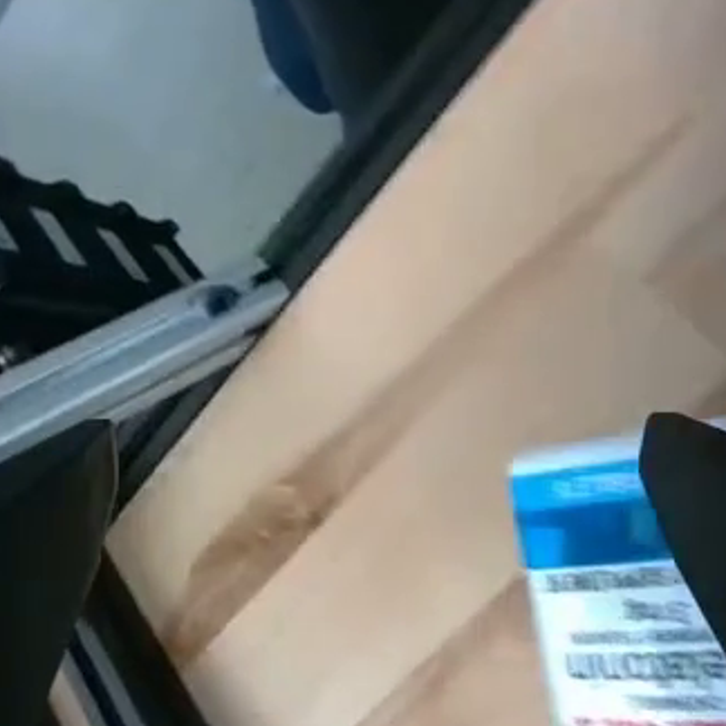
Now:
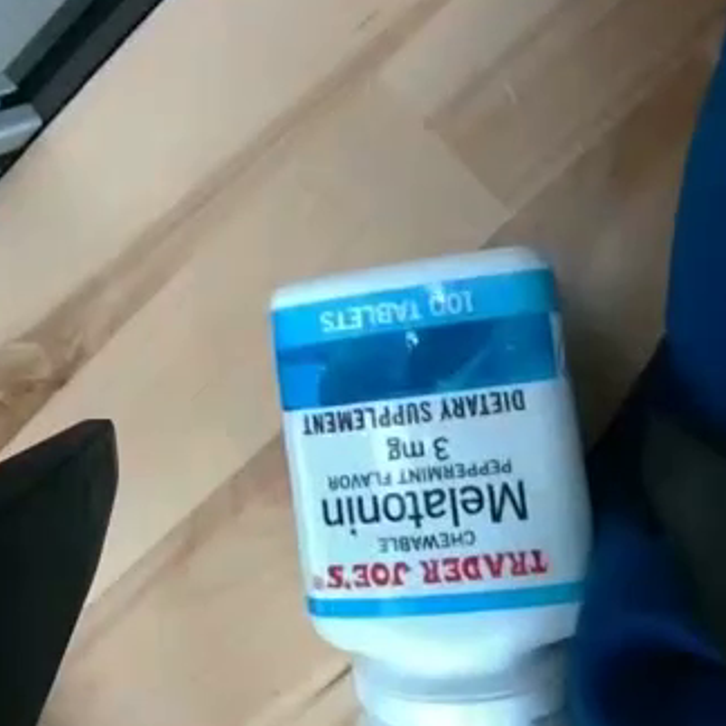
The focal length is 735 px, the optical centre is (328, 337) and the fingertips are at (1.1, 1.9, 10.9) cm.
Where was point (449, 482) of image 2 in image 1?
[691, 646]
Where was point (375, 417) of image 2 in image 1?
[614, 580]
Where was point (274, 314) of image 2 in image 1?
[512, 480]
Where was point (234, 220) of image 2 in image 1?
[462, 377]
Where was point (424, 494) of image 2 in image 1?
[666, 655]
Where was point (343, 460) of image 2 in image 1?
[585, 618]
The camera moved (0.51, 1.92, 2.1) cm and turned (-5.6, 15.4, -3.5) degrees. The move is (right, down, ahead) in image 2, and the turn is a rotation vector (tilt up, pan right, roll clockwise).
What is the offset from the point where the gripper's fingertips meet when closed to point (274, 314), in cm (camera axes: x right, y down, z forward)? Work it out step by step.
Match in image 1: (512, 480)
Lens distortion: small
With the camera's turn undone = (512, 480) rotated by (5.6, -15.4, 3.5) degrees = (303, 408)
Shift in y = 408 - 314 = 94 px
Pixels from centre = 408 - 337 = 71 px
Depth = (focal length * move down - pixels from centre * move ahead) / shift = (735 * 1.92 - 71 * 2.1) / 94 = (1411.2 - 149.1) / 94 = 1262.1 / 94 = 13.4 cm
Right of the camera = (x - centre x) * depth / focal length = (274 - 328) * 13.4 / 735 = -1.0 cm
Down from the camera = (y - centre y) * depth / focal length = (314 - 337) * 13.4 / 735 = -0.4 cm
Offset = (right, down, depth) - fingertips = (-1.0, -0.4, 13.4) - (1.1, 1.9, 10.9) = (-2.1, -2.3, 2.5) cm
Between the fingers? no
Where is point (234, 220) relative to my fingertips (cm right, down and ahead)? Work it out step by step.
Match in image 1: (462, 377)
Lens distortion: small
With the camera's turn undone = (462, 377) rotated by (5.6, -15.4, 3.5) degrees = (262, 307)
Shift in y = 307 - 220 = 87 px
Pixels from centre = 307 - 337 = -30 px
Depth = (focal length * move down - pixels from centre * move ahead) / shift = (735 * 1.92 - (-30) * 2.1) / 87 = (1411.2 - (-63)) / 87 = 1474.2 / 87 = 16.9 cm
Right of the camera = (x - centre x) * depth / focal length = (234 - 328) * 16.9 / 735 = -2.2 cm
Down from the camera = (y - centre y) * depth / focal length = (220 - 337) * 16.9 / 735 = -2.7 cm
Offset = (right, down, depth) - fingertips = (-2.2, -2.7, 16.9) - (1.1, 1.9, 10.9) = (-3.3, -4.6, 6.0) cm
Between the fingers? no
